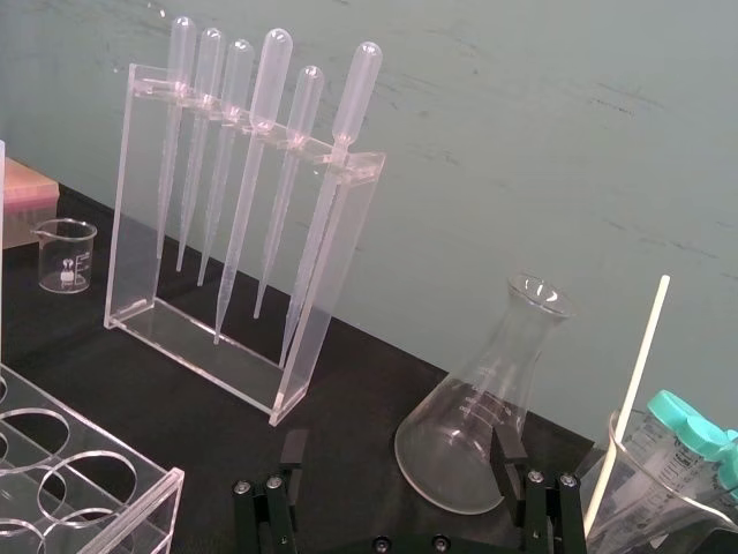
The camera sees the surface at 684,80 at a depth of 51.0cm.
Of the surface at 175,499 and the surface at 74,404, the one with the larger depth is the surface at 74,404.
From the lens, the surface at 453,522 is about 28.5cm away.
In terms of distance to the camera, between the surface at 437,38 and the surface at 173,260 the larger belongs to the surface at 437,38.
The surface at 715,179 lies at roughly 52.9cm from the camera.
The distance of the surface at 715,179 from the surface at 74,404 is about 66.7cm.
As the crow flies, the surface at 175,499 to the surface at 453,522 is 18.0cm.
